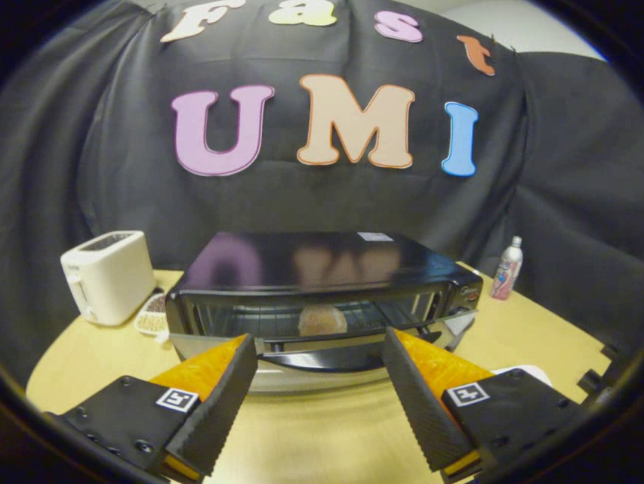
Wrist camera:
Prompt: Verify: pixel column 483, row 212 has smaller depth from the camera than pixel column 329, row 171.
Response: nope

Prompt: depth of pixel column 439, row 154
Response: about 68.7 cm

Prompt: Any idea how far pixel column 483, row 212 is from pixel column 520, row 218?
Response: about 23.8 cm

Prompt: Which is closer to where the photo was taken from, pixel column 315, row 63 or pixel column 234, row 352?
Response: pixel column 234, row 352

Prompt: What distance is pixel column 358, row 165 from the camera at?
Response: about 65.4 cm

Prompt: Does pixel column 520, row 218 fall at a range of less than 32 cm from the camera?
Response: nope

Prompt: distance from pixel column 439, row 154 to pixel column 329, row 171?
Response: about 37.2 cm

